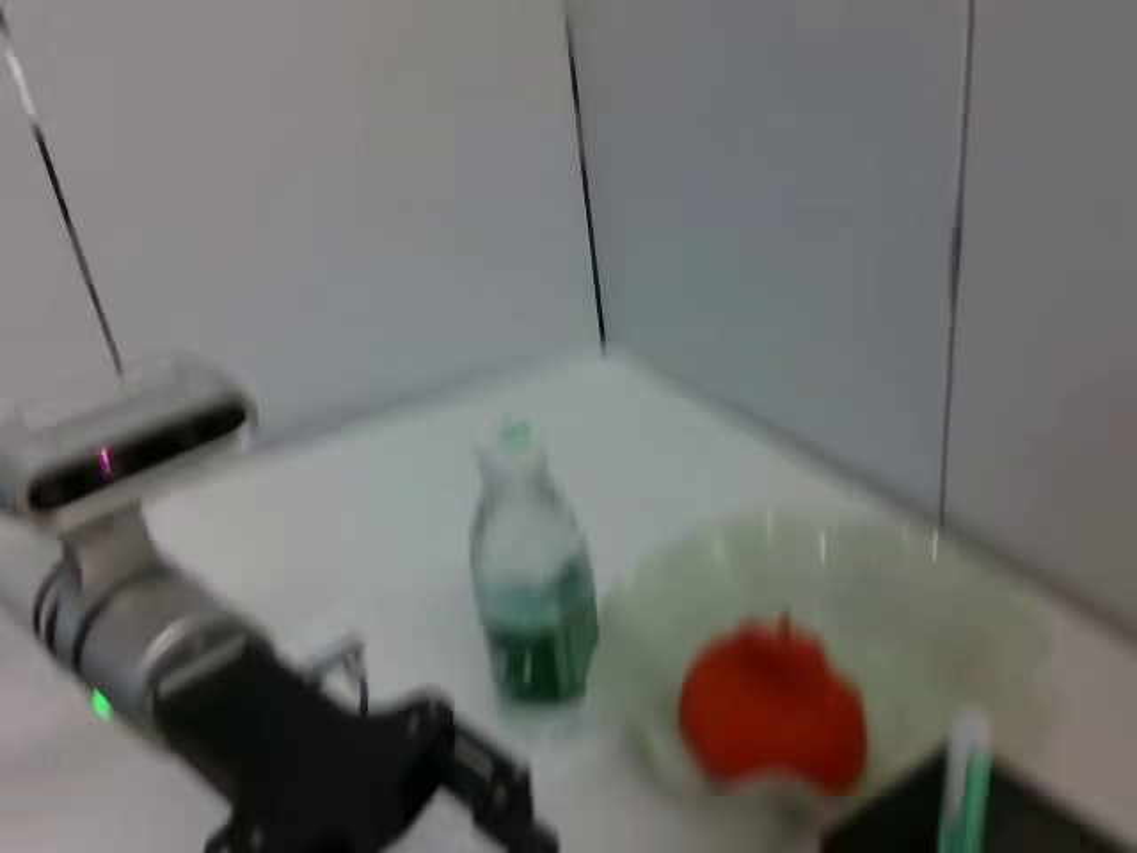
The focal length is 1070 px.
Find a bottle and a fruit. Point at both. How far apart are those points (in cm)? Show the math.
Bottle: pixel (528, 585), depth ≈ 50.8 cm
Fruit: pixel (775, 706), depth ≈ 49.5 cm
Offset across the image ≈ 12.6 cm
Depth offset = 50.8 − 49.5 = 1.3 cm
Distance = √(offset across the image² + depth offset²) = √(12.6² + 1.3²) = 12.7 cm
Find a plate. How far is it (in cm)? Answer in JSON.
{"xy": [922, 605], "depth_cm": 57.8}
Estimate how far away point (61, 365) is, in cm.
81.1
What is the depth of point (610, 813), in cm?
51.6
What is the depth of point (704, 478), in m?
0.77
